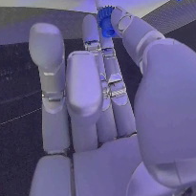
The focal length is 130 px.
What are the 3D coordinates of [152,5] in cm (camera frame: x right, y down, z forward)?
(9.9, -14.2, 20.3)

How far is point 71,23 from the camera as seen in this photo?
200 millimetres

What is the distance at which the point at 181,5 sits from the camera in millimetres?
230

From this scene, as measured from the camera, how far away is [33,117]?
24.71 inches

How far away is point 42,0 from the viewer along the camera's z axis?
0.390 feet

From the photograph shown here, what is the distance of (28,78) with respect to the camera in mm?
617

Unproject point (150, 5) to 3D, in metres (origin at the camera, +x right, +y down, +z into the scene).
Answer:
(0.094, -0.140, 0.201)

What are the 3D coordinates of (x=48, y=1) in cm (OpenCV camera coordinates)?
(-6.0, -7.8, 12.3)

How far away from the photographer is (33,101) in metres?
0.63

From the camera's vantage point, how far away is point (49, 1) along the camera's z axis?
0.12 meters

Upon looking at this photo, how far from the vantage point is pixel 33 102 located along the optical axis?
2.072 ft

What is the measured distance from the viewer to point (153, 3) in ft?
0.64
